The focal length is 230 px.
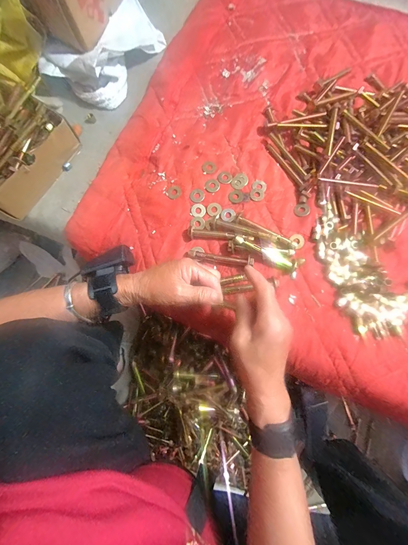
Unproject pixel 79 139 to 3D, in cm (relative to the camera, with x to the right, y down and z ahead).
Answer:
(-22.5, -24.0, 42.2)

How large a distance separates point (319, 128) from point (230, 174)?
0.176 metres

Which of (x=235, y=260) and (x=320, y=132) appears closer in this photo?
(x=235, y=260)

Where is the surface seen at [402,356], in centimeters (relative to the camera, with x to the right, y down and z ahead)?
(28.7, 12.1, 33.7)

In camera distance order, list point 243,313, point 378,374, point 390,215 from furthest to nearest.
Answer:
point 390,215
point 378,374
point 243,313

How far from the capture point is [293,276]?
0.370 meters

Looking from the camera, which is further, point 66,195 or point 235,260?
point 66,195

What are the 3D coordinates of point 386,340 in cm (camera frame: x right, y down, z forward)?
(26.6, 9.9, 33.9)

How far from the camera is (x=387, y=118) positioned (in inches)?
14.60

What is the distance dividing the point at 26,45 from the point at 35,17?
0.144 feet

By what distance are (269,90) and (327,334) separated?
0.451 meters

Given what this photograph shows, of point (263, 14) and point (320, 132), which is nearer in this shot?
point (320, 132)

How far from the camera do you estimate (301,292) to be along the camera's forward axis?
0.365 meters

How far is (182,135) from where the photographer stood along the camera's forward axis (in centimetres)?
42.0

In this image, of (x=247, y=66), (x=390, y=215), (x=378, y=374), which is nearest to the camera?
(x=378, y=374)

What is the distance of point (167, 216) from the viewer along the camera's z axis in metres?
0.390

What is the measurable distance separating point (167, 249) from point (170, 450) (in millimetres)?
468

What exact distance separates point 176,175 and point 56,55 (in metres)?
0.304

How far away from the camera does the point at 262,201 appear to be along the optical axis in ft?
1.307

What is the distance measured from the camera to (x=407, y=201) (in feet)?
1.309

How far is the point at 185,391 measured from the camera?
506 millimetres

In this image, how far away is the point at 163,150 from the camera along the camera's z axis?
0.412 m

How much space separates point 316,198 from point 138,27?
1.629ft
